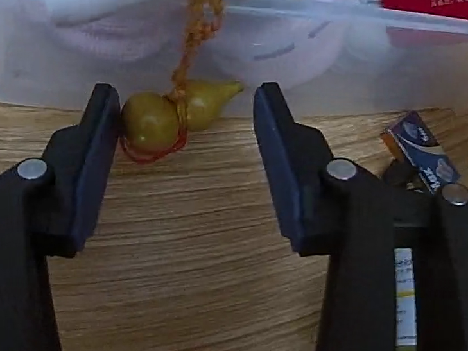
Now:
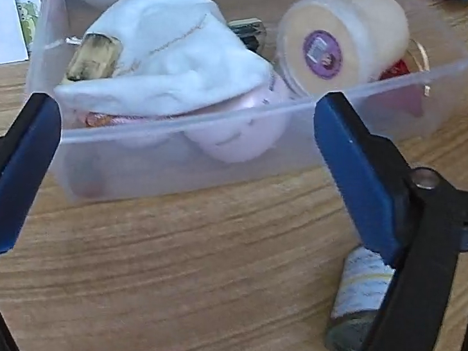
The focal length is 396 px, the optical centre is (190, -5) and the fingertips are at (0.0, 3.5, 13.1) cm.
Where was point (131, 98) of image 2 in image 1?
out of view
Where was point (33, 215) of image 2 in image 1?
out of view
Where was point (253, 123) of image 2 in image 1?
[316, 34]
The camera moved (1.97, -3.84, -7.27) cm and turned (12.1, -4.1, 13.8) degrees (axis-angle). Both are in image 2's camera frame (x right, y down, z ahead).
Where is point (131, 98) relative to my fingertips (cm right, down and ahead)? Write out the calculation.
Match in image 1: out of view, so can't triangulate
Depth ≈ 19.6 cm
Right of the camera ≈ -3.0 cm
Down from the camera ≈ 5.3 cm
Offset = (right, down, depth) − fingertips = (-3.0, 5.3, 19.6) − (0.0, 3.5, 13.1) = (-3.0, 1.8, 6.5) cm
Between the fingers? no
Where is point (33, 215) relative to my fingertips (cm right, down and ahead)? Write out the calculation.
Match in image 1: out of view, so can't triangulate
Depth ≈ 19.1 cm
Right of the camera ≈ -9.1 cm
Down from the camera ≈ 12.8 cm
Offset = (right, down, depth) − fingertips = (-9.1, 12.8, 19.1) − (0.0, 3.5, 13.1) = (-9.1, 9.3, 6.0) cm
Between the fingers? no
